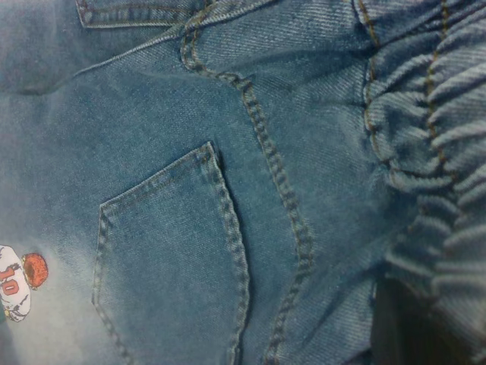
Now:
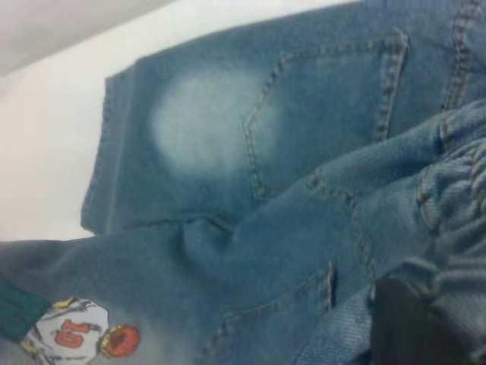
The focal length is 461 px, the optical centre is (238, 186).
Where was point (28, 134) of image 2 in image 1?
out of view
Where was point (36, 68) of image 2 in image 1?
out of view
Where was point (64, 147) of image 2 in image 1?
out of view
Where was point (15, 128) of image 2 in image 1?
out of view
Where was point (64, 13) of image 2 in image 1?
out of view
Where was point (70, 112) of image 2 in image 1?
out of view
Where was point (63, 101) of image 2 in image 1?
out of view
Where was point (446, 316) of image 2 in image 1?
on the gripper
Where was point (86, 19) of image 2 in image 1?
out of view
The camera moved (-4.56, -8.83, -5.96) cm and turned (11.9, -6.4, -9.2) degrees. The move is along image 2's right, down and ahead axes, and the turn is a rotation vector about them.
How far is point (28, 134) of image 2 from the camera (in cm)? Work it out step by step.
Match in image 1: out of view, so can't triangulate
Depth ≈ 73.0 cm
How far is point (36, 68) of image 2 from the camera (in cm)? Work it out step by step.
Match in image 1: out of view, so can't triangulate
Depth ≈ 75.9 cm
